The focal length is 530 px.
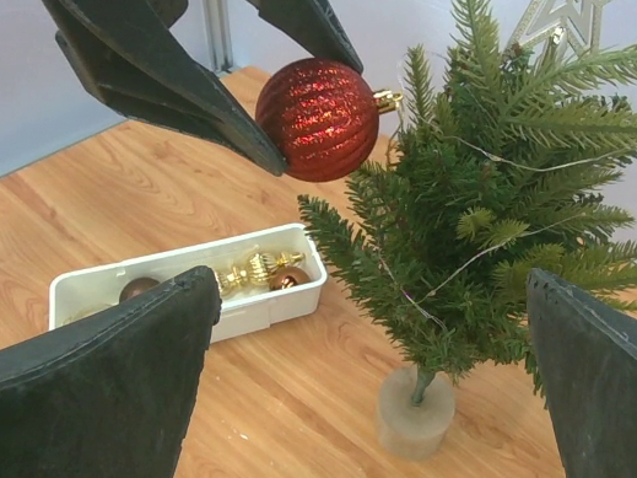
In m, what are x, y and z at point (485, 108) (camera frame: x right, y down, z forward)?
(0.082, -0.064, 0.249)

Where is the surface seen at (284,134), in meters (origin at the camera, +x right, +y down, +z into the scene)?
(-0.014, -0.045, 0.230)

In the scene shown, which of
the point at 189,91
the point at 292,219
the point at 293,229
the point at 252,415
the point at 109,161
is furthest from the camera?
the point at 109,161

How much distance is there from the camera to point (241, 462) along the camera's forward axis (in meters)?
0.511

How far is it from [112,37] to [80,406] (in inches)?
4.76

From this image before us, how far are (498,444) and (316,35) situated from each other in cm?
44.5

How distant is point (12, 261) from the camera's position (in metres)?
0.681

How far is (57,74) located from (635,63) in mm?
861

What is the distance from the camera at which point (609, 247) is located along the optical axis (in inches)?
10.34

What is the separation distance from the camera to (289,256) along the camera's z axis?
25.06 inches

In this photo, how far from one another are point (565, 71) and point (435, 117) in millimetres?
87

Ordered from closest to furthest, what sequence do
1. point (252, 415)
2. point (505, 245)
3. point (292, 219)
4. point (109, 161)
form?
point (505, 245) < point (252, 415) < point (292, 219) < point (109, 161)

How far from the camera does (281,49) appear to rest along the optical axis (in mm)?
938

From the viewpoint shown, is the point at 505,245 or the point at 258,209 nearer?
the point at 505,245

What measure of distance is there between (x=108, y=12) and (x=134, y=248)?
56.0 cm

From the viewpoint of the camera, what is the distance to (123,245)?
2.295 ft

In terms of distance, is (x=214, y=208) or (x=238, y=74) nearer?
(x=214, y=208)

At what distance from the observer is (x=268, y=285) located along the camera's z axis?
0.629 m

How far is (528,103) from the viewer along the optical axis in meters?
0.221

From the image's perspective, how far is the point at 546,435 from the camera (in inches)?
20.35

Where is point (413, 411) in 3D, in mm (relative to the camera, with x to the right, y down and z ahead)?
(89, 159, 488)

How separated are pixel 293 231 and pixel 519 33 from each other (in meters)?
0.430

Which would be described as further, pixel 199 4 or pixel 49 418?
pixel 199 4
